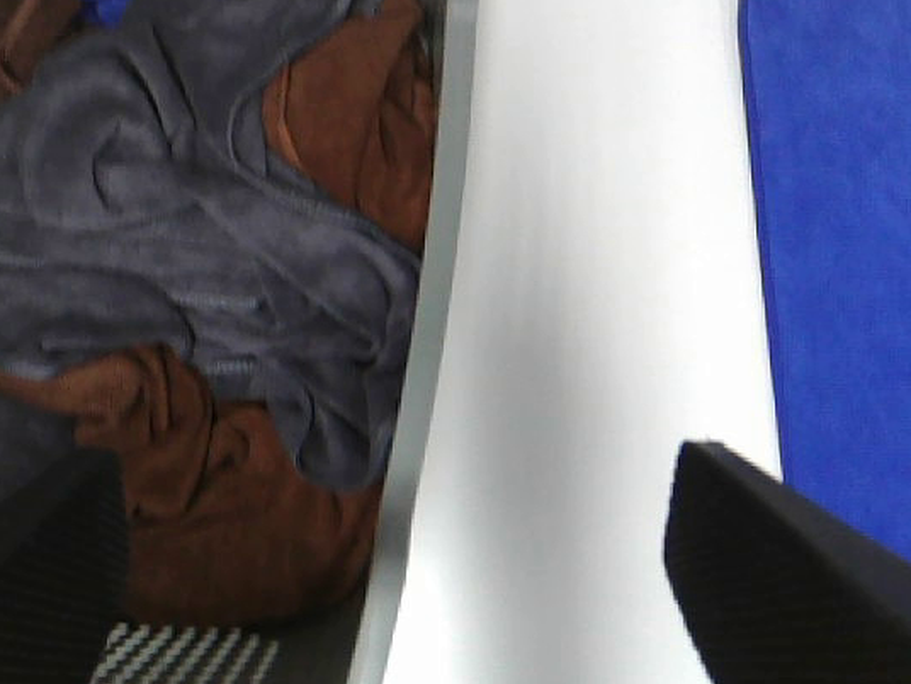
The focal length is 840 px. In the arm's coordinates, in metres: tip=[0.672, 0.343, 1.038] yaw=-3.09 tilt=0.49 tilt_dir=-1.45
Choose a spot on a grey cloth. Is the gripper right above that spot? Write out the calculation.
Grey cloth: pixel (116, 211)
Where the gripper would land: (400, 440)
Error right in the image ≈ -0.131 m
Error up in the image ≈ 0.096 m
Image right, in the arm's axes = (cos(yaw), sin(yaw)) = (cos(-3.09), sin(-3.09)) = (-0.999, -0.052)
Image up, in the arm's axes = (-sin(yaw), cos(yaw)) = (0.052, -0.999)
Move = error right × image right + error up × image up = -0.131 × (-0.999, -0.052) + 0.096 × (0.052, -0.999) = (0.136, -0.089) m
New position = tip + move = (0.672, 0.343) + (0.136, -0.089) = (0.808, 0.254) m
Length of the move = √(0.136² + (-0.089)²) = 0.163 m
Lined up (within 0.02 m)? 0.163 ≥ 0.02, so no
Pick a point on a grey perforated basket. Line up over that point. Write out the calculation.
Grey perforated basket: pixel (308, 674)
Where the gripper would land: (400, 440)
Error right in the image ≈ -0.034 m
Error up in the image ≈ -0.089 m
Image right, in the arm's axes = (cos(yaw), sin(yaw)) = (cos(-3.09), sin(-3.09)) = (-0.999, -0.052)
Image up, in the arm's axes = (-sin(yaw), cos(yaw)) = (0.052, -0.999)
Move = error right × image right + error up × image up = -0.034 × (-0.999, -0.052) + (-0.089) × (0.052, -0.999) = (0.029, 0.091) m
New position = tip + move = (0.672, 0.343) + (0.029, 0.091) = (0.701, 0.434) m
Length of the move = √(0.029² + 0.091²) = 0.096 m
Lined up before moving (within 0.02 m)? 0.096 ≥ 0.02, so no
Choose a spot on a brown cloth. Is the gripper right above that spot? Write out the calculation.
Brown cloth: pixel (347, 113)
Where the gripper would land: (400, 440)
Error right in the image ≈ -0.027 m
Error up in the image ≈ 0.144 m
Image right, in the arm's axes = (cos(yaw), sin(yaw)) = (cos(-3.09), sin(-3.09)) = (-0.999, -0.052)
Image up, in the arm's axes = (-sin(yaw), cos(yaw)) = (0.052, -0.999)
Move = error right × image right + error up × image up = -0.027 × (-0.999, -0.052) + 0.144 × (0.052, -0.999) = (0.034, -0.142) m
New position = tip + move = (0.672, 0.343) + (0.034, -0.142) = (0.706, 0.201) m
Length of the move = √(0.034² + (-0.142)²) = 0.146 m
Lined up (within 0.02 m)? 0.146 ≥ 0.02, so no
